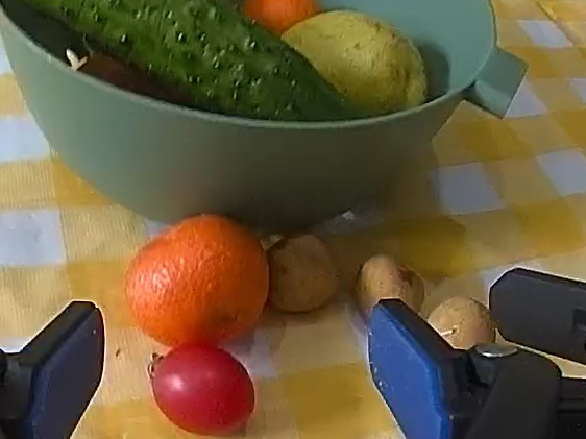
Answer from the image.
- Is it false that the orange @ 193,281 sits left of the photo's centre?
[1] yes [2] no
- 2
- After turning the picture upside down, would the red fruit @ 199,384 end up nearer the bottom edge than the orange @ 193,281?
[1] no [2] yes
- 1
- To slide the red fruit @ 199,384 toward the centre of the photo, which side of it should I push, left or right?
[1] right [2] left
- 2
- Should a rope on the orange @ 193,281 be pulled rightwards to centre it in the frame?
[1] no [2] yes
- 2
